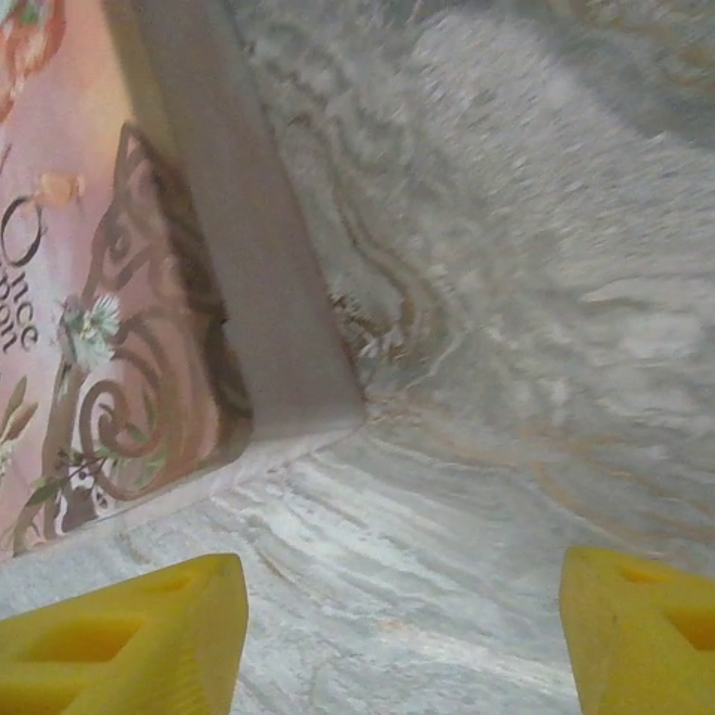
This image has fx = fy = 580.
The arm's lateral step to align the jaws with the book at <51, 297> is 122 mm to the left.
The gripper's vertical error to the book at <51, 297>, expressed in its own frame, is 5 mm up.
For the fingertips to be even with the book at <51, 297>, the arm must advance 123 mm.
